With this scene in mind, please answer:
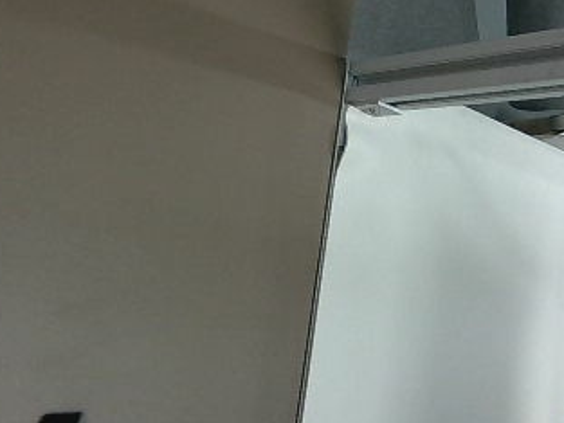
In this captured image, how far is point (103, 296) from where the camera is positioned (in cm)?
42.2

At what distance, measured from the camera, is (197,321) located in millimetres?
459

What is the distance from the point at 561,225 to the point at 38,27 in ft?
1.660

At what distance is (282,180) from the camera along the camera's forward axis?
50.4 cm

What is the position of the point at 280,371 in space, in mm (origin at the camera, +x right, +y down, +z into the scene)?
(-1, 93, 499)

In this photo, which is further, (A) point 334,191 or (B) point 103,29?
(A) point 334,191

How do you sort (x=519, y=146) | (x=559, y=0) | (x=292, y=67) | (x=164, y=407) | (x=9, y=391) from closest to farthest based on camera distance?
1. (x=9, y=391)
2. (x=164, y=407)
3. (x=292, y=67)
4. (x=519, y=146)
5. (x=559, y=0)

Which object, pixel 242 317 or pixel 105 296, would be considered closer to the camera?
pixel 105 296

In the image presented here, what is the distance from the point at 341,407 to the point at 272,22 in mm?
248

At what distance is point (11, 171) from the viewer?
39.3 centimetres

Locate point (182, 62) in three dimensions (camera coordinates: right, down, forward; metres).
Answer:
(-0.055, -0.084, 0.459)

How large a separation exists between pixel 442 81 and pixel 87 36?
20.6 cm

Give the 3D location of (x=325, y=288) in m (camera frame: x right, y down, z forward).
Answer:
(0.027, 0.048, 0.533)

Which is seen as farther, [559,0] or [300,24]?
[559,0]

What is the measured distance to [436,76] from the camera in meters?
0.491

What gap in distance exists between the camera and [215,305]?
1.533 feet

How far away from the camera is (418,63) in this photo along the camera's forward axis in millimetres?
499

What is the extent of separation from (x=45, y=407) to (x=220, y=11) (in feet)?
0.770

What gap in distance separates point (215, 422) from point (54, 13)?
23.3cm

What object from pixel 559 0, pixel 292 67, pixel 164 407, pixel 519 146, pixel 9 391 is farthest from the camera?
pixel 559 0

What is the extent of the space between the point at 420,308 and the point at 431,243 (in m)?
0.048

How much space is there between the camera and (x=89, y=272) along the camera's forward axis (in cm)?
41.7

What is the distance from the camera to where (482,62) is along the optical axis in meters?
0.463
